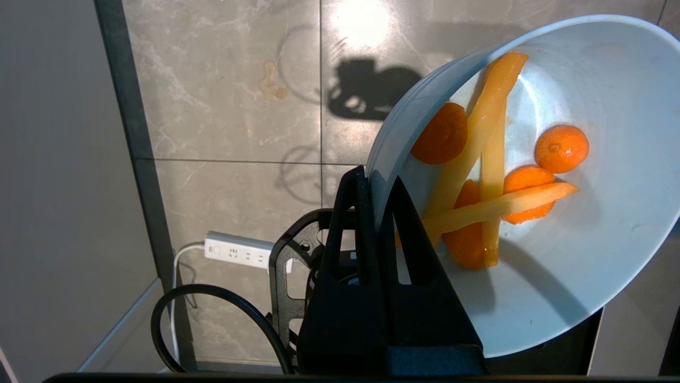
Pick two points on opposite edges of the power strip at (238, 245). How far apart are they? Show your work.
Real size ~ 6.3 cm
Endpoints: (235, 262), (240, 236)
Apparent size = sqrt((240 - 235)**2 + (262 - 236)**2) = 26 px
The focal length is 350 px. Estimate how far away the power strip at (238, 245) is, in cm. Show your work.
Depth = focal length * real size / apparent size = 350 * 6.3 / 26 = 84.8 cm
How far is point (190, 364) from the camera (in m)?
1.01
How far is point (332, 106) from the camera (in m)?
0.70
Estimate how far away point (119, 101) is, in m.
0.71
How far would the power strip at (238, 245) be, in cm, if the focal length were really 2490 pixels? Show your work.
Depth = focal length * real size / apparent size = 2490 * 6.3 / 26 = 603.3 cm
